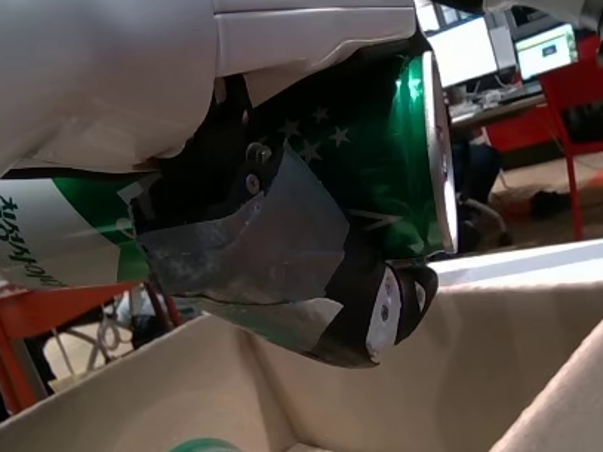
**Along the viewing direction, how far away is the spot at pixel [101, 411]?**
0.287 metres or so.

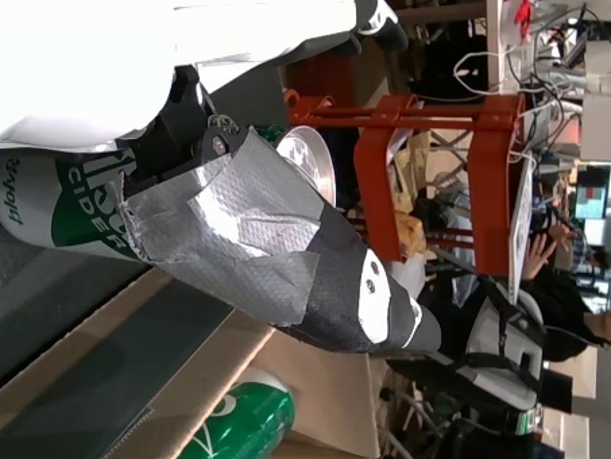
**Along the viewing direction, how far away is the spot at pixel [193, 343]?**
0.240 metres or so.

